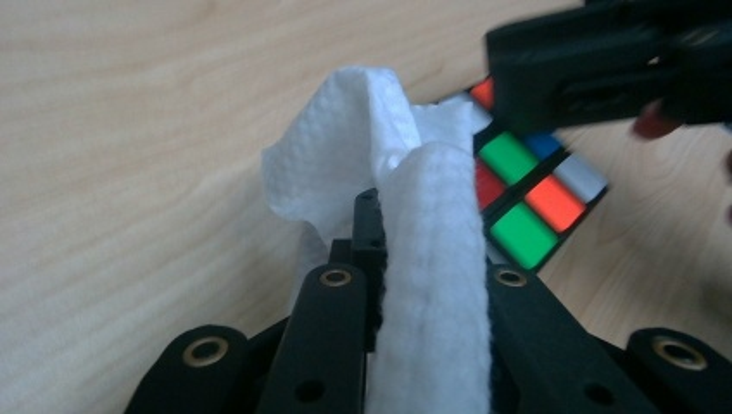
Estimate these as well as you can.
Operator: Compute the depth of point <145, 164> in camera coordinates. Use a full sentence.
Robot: From the viewpoint of this photo, point <145, 164> is 13.9 cm away.
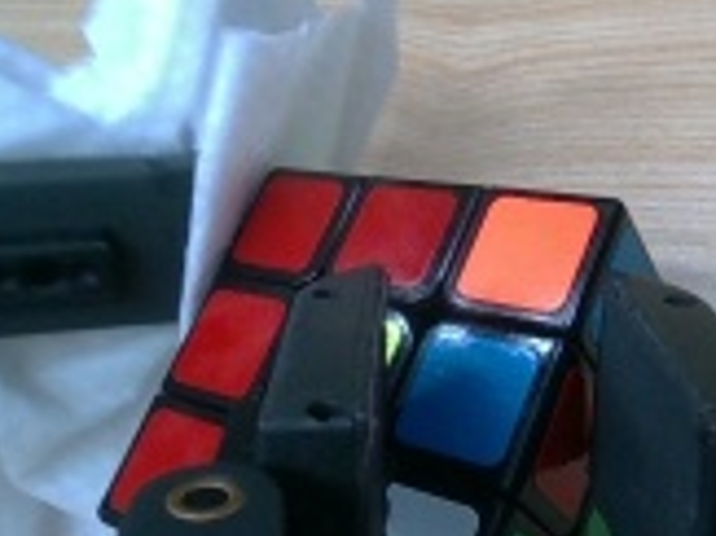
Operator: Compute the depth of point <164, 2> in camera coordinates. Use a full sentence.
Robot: From the viewpoint of this photo, point <164, 2> is 13.3 cm away.
